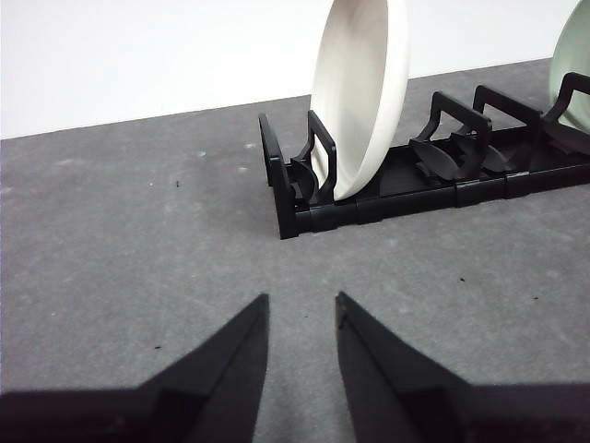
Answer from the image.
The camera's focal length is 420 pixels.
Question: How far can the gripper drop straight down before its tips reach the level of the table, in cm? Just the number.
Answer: 11.7

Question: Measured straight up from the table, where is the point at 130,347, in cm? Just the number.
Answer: 0.0

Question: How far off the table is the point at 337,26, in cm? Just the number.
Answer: 14.6

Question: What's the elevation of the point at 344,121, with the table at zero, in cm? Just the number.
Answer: 6.5

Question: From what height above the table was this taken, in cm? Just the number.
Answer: 21.2

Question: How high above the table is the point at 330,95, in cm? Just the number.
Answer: 8.2

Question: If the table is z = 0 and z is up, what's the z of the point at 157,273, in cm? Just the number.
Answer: 0.0

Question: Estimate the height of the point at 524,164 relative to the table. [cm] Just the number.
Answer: 2.6

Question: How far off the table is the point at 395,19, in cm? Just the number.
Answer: 16.8

